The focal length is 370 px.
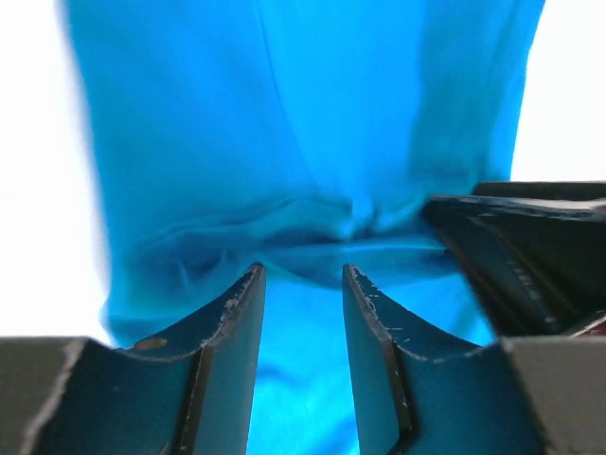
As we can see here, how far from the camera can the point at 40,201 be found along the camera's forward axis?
12.3 centimetres

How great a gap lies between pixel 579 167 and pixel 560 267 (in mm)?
197

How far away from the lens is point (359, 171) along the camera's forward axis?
0.569 feet

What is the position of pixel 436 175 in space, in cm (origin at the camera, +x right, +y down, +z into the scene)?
(6.9, -2.9, 19.6)

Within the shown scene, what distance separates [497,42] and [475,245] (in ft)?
0.360

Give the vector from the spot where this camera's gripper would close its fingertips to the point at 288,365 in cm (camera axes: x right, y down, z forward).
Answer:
(-0.7, 4.8, 3.1)

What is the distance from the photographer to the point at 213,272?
14.9 cm

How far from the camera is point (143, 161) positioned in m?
0.131

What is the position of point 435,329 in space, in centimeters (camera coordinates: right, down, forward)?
(3.0, 2.3, 8.6)

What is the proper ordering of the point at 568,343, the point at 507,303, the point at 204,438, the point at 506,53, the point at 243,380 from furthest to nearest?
1. the point at 506,53
2. the point at 507,303
3. the point at 243,380
4. the point at 204,438
5. the point at 568,343

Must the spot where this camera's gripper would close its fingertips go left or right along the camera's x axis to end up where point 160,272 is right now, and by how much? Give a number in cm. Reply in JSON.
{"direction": "left", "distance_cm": 5.4}

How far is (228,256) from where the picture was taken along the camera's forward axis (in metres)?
0.151

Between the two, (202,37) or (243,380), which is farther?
(202,37)

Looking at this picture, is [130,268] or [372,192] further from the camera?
[372,192]

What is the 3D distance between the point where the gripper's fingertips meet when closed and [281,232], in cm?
2.1

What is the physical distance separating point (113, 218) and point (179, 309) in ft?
0.140

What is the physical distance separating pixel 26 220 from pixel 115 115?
0.046 metres

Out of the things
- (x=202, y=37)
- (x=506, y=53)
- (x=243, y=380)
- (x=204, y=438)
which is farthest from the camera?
(x=506, y=53)

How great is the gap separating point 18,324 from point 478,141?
22.7cm

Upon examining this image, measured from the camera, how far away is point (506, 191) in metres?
0.187

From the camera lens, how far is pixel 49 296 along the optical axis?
5.13 inches

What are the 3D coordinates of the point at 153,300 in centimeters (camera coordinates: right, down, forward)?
(-5.9, 2.7, 14.4)

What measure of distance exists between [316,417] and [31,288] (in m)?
0.148

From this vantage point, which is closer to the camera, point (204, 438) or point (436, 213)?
point (204, 438)

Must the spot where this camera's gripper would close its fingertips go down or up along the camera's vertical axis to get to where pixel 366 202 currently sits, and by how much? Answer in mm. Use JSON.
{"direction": "up", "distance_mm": 31}

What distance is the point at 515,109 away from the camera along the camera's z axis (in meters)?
0.215

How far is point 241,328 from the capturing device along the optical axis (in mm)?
94
